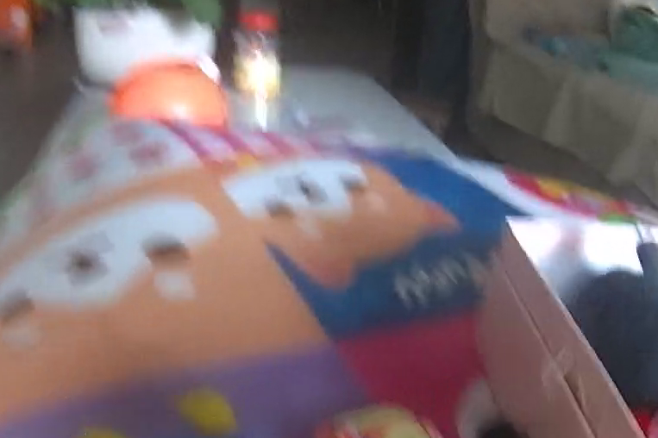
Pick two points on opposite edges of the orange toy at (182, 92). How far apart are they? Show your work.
True size ≈ 14.0 cm
Opposite edges: (116, 86), (226, 97)
Size in pixels = √((226 - 116)² + (97 - 86)²) = 111 px
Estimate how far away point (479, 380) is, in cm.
28.8
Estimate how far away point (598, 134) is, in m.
1.244
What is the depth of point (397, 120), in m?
1.038
